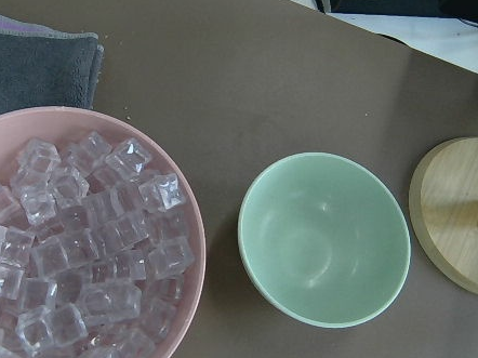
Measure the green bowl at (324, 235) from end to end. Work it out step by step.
Physical span ≈ 13.2 cm
Edges: (323, 154), (323, 326)
Span in the image = 326 − 154 = 172 px
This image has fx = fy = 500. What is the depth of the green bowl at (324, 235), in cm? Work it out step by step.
Distance = focal length × physical span ÷ span in the image = 500 × 13.2 ÷ 172 = 38.4 cm
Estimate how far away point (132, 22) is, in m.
0.489
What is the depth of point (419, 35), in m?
0.652
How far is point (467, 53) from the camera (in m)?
0.651
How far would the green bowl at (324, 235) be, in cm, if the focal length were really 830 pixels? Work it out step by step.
Distance = focal length × physical span ÷ span in the image = 830 × 13.2 ÷ 172 = 63.7 cm
